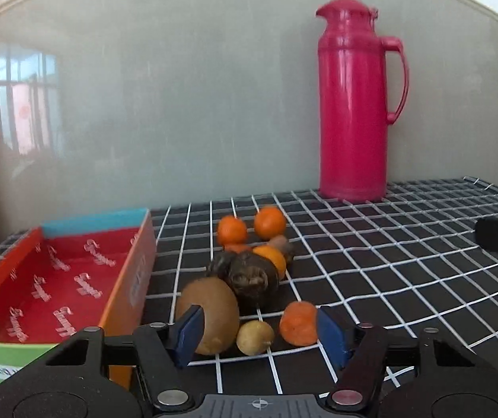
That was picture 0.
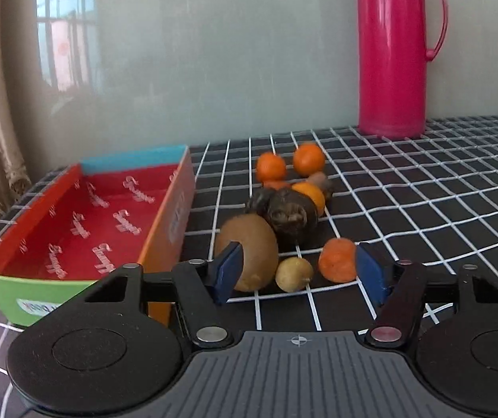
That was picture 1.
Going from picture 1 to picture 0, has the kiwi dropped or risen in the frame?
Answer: dropped
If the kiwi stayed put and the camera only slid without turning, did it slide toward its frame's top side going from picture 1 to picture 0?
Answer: yes
